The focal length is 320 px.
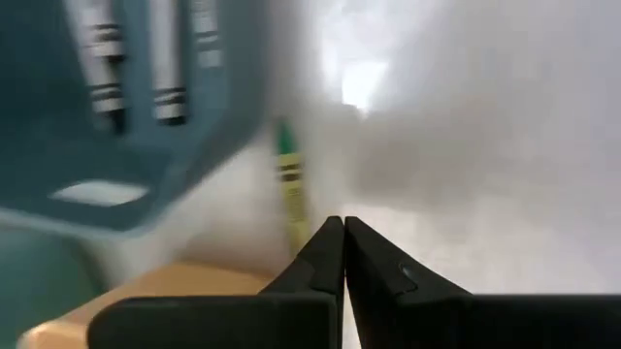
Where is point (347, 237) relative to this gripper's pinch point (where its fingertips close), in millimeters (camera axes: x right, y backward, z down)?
(0, 19, -2)

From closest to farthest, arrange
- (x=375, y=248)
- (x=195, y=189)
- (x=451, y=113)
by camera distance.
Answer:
(x=375, y=248), (x=451, y=113), (x=195, y=189)

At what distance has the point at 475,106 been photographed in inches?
3.85

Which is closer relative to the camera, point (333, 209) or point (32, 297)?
point (333, 209)

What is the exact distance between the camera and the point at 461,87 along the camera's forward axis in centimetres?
9.8

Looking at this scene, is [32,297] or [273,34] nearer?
[273,34]

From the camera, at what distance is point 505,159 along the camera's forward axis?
0.099 meters

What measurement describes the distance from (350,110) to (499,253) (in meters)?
0.072

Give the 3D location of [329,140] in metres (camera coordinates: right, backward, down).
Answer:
(0.006, -0.116, -0.014)

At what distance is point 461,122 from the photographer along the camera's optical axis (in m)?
0.101

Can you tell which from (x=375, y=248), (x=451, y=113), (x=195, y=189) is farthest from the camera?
(x=195, y=189)

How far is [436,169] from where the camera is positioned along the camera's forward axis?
10.7 cm

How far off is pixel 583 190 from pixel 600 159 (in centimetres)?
1.0

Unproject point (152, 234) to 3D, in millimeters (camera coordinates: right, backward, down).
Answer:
(-83, -162, 29)

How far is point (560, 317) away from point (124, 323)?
50 millimetres

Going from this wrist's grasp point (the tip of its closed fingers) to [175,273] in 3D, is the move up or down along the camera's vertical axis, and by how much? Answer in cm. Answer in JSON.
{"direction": "down", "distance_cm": 2.4}

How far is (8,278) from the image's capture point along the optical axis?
147 mm

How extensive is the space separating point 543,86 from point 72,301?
0.232 meters

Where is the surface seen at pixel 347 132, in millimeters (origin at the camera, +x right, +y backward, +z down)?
(12, -113, -16)

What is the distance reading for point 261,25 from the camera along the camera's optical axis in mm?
109

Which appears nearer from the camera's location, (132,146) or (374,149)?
(374,149)

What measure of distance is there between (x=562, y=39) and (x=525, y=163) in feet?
0.118

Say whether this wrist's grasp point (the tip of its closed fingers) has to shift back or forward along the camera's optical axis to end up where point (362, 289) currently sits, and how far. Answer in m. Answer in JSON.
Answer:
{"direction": "back", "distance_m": 0.031}

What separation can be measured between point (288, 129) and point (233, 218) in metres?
0.050

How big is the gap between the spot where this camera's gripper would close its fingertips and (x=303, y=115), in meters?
0.045

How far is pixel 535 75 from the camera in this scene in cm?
9.1

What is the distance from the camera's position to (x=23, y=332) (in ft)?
0.475
